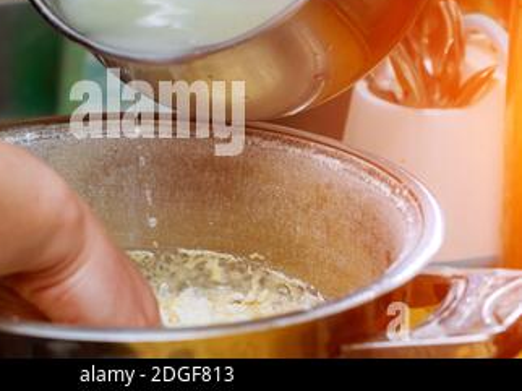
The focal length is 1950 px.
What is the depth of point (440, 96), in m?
1.364
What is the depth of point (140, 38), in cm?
111.1
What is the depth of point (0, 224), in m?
0.935
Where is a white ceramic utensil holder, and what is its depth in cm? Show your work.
Location: (448, 154)
Edges: (367, 83), (496, 258)
Size in pixels = √((496 - 367)² + (258 - 83)²) = 217 px
Real size ≈ 15.0 cm
Distance = focal length · real size / size in pixels = 1950 · 15.0 / 217 = 134.8 cm
